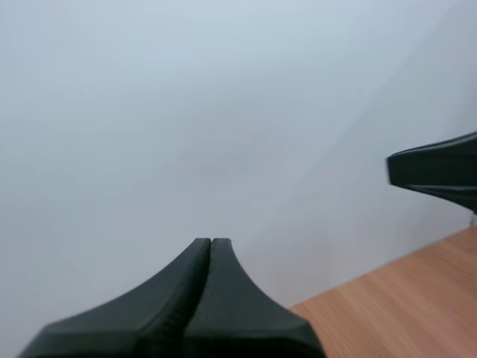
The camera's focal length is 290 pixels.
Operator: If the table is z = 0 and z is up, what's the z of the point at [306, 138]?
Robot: about 368 mm
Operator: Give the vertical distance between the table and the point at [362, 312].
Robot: about 0 mm
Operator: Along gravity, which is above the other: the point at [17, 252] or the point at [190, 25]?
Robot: the point at [190, 25]
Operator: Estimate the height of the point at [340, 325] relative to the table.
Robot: about 0 mm
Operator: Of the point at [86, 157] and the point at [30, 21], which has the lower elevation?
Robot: the point at [86, 157]
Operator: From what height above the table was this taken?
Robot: about 536 mm
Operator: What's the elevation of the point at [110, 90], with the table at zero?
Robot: about 500 mm
